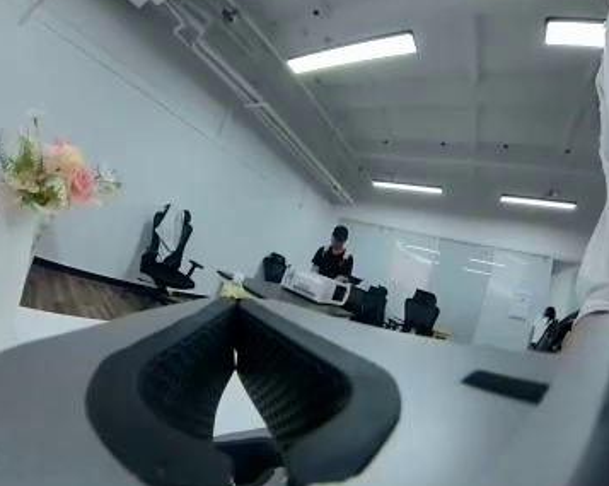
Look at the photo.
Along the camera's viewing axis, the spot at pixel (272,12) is 7 ft out.
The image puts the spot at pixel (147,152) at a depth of 8 ft.
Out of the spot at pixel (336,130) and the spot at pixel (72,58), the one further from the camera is the spot at pixel (336,130).
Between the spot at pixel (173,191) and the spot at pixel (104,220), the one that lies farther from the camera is the spot at pixel (173,191).
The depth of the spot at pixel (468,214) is 16 ft.
